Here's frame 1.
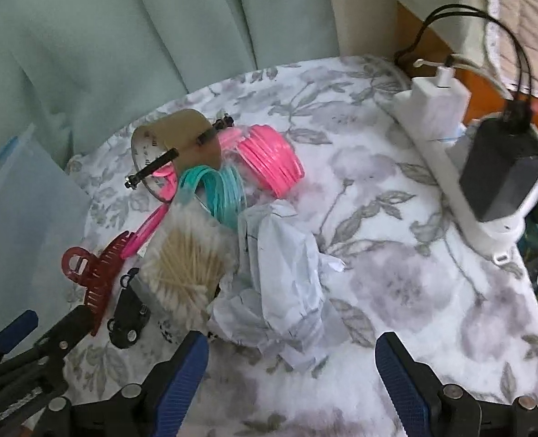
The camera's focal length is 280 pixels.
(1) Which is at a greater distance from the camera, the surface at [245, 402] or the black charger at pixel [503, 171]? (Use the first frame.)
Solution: The surface at [245, 402]
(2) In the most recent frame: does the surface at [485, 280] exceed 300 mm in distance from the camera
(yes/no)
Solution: No
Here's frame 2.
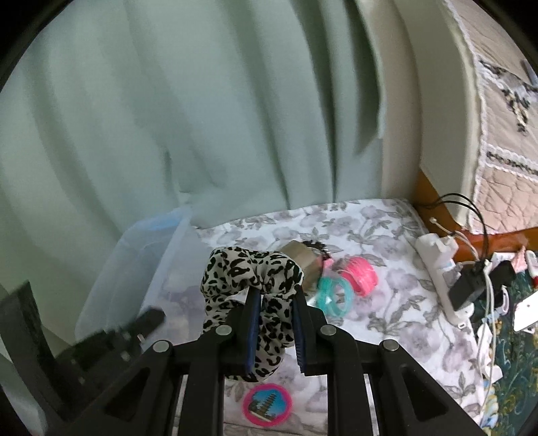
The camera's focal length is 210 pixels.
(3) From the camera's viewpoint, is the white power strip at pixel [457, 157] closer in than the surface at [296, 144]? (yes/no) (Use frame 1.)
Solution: Yes
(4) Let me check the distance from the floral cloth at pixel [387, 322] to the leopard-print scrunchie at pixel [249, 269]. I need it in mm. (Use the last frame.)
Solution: 270 mm
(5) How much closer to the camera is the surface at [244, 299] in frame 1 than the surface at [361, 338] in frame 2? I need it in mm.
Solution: 132 mm
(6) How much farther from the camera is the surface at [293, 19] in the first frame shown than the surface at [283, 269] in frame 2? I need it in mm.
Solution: 205 mm
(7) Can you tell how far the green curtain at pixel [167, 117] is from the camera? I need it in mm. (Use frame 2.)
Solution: 330 mm
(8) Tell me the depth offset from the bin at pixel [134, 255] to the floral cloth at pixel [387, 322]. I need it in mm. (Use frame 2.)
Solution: -137 mm
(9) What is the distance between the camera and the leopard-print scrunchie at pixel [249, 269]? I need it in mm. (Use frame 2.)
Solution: 114 mm
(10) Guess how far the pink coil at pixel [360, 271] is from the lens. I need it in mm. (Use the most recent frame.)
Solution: 289 mm
